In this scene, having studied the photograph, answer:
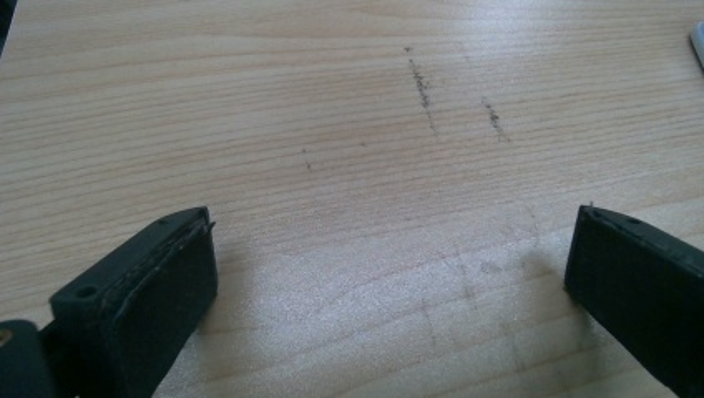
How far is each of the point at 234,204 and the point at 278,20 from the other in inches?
3.18

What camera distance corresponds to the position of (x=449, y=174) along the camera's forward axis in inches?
4.31

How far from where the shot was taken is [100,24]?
14.1 centimetres

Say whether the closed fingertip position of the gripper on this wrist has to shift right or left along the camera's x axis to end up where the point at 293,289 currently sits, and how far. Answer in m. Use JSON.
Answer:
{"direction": "left", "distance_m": 0.026}

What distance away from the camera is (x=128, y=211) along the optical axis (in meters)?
0.10

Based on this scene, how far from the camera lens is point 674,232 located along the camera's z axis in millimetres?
100

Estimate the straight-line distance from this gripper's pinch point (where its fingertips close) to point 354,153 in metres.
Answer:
0.02

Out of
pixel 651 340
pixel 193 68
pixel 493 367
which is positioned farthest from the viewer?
pixel 193 68

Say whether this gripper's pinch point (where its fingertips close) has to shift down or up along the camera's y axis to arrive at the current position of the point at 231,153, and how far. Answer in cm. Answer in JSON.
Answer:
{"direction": "up", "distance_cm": 2.1}

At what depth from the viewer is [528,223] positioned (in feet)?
0.34

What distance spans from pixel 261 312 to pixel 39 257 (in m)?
0.07

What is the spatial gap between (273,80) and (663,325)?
0.12 meters

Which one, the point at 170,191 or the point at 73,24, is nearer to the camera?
the point at 170,191

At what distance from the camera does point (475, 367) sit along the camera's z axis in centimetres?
8.5

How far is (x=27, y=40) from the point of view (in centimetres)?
13.7

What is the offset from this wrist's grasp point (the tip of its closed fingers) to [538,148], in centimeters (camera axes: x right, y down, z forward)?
(4.9, -2.3, 0.1)

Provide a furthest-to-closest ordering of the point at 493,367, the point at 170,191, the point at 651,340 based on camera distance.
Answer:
the point at 170,191, the point at 493,367, the point at 651,340

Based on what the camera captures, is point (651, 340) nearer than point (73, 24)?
Yes

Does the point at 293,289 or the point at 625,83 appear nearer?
the point at 293,289

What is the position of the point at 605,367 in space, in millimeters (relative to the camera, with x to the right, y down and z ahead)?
(61, 41, 85)

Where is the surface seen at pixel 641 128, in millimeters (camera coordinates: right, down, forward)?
(95, -23, 117)

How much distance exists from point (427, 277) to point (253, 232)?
5.0cm

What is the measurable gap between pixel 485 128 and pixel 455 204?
3.1 cm

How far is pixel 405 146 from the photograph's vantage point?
114 millimetres

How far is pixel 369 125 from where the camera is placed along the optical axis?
0.12 metres

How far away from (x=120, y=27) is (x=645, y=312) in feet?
0.61

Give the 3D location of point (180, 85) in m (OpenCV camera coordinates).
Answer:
(-0.060, -0.040, 0.126)
